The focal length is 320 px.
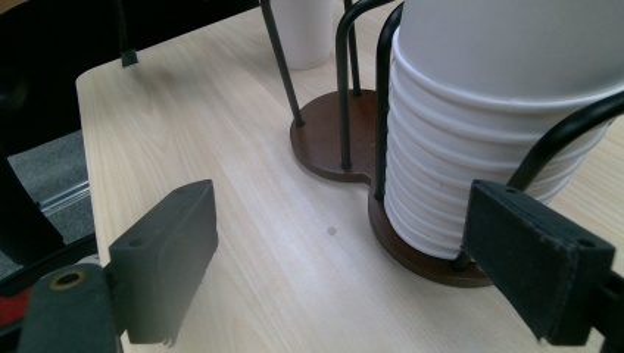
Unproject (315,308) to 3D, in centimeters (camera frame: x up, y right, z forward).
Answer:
(-7.9, 0.3, 19.0)

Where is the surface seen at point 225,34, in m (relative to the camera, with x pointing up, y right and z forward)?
(0.201, -0.121, 0.452)

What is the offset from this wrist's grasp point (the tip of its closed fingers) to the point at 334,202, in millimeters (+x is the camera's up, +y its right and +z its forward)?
(-13, 9, 124)

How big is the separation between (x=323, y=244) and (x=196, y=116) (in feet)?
0.661

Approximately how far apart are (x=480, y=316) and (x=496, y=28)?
0.151m

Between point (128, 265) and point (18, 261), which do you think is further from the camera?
point (18, 261)

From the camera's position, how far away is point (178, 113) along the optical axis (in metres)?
0.338

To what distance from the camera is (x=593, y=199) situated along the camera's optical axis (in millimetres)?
212

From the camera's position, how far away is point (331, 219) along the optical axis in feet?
0.745

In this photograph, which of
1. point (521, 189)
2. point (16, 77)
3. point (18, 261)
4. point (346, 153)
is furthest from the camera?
point (18, 261)

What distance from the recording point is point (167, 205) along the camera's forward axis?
82 millimetres

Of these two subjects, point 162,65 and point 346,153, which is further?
point 162,65

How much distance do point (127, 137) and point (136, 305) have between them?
30.6 cm

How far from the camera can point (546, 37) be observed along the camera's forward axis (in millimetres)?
87

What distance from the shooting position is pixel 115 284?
0.065 m

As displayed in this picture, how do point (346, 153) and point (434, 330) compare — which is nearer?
point (434, 330)

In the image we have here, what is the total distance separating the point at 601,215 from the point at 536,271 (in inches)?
7.54

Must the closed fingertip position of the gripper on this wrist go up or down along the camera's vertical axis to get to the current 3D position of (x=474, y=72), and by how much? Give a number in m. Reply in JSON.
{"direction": "up", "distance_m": 0.039}

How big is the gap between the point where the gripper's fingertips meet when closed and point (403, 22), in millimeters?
73

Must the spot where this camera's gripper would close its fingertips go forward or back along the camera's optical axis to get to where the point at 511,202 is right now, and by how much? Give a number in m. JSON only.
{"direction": "back", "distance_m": 0.032}

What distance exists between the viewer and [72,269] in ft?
0.205

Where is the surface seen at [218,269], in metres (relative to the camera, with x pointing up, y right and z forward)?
(-0.063, -0.062, 0.214)

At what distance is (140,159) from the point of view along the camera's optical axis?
29.9 cm

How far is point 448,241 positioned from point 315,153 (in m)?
0.122

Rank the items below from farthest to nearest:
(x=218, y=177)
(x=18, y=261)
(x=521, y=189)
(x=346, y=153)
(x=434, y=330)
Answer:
(x=18, y=261) > (x=218, y=177) > (x=346, y=153) > (x=434, y=330) > (x=521, y=189)

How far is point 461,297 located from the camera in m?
0.182

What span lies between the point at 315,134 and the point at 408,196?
122 millimetres
